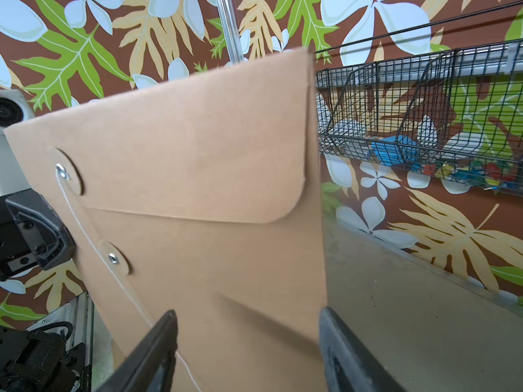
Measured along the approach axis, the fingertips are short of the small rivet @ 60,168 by 5.9 centimeters.
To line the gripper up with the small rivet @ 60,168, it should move 11.1 centimeters to the left and 4.4 centimeters up.
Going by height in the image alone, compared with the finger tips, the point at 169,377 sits lower.
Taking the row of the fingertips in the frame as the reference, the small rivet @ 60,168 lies above it.
